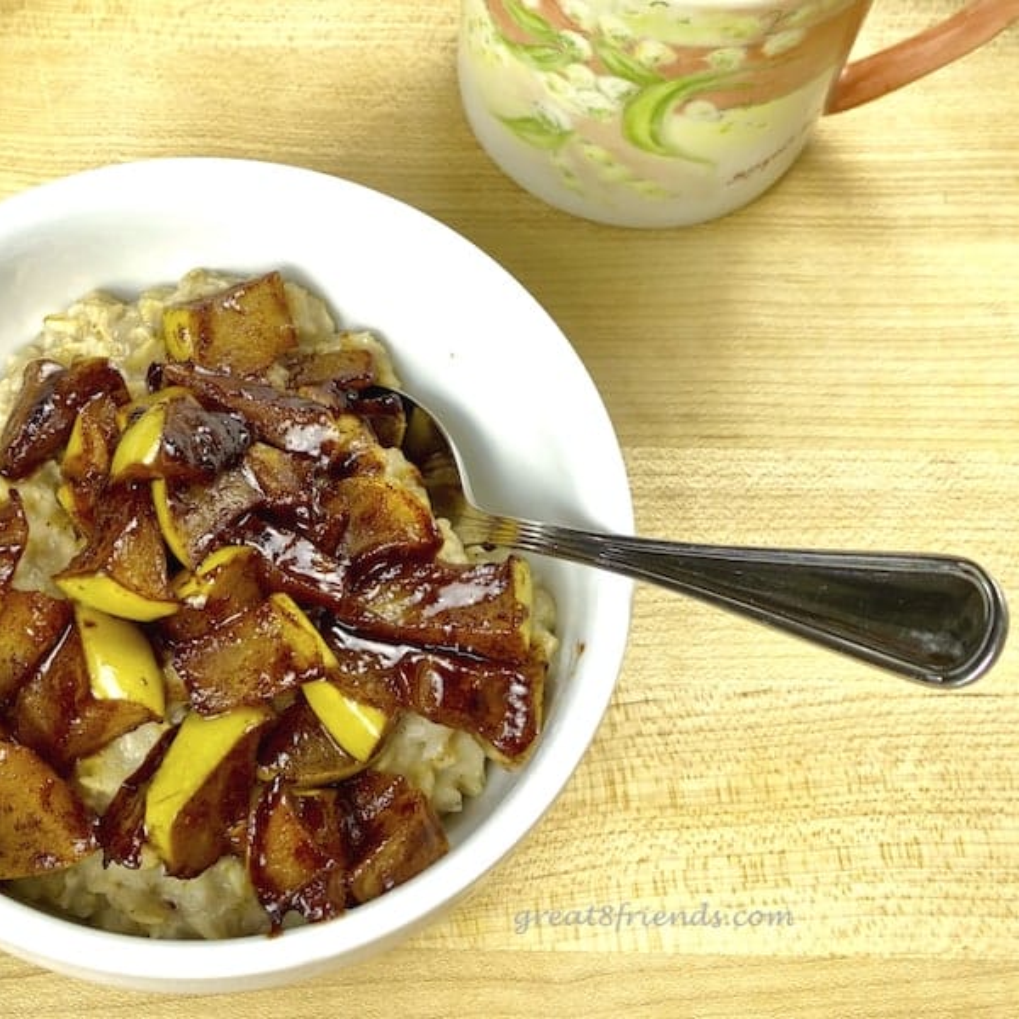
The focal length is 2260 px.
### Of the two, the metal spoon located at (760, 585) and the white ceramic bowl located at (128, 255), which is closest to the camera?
Looking at the metal spoon located at (760, 585) and the white ceramic bowl located at (128, 255), what sits nearer the lens is the metal spoon.

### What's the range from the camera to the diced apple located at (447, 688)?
Measured from the camera, the diced apple located at (447, 688) is 40.0 cm away.

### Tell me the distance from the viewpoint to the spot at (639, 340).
The distance from the camera to the spot at (639, 340) is 50.1 cm.

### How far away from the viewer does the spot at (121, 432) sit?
The estimated depth of the spot at (121, 432) from the camera is 42.0 cm.

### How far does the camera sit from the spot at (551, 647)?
The camera depth at the spot at (551, 647) is 41.6 cm.

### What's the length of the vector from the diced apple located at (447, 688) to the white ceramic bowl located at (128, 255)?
The distance separating the diced apple located at (447, 688) and the white ceramic bowl located at (128, 255) is roughly 11.8 cm.

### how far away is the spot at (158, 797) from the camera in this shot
The distance between the lens and the spot at (158, 797) is 39.1 cm.

